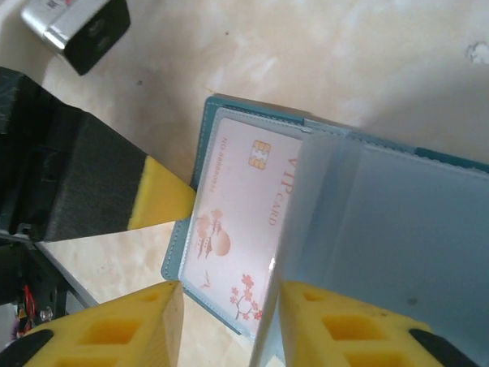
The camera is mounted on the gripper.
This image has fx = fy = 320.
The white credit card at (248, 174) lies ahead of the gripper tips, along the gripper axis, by 5.4 centimetres.
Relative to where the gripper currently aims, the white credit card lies 0.8 centimetres to the right and 1.4 centimetres up.
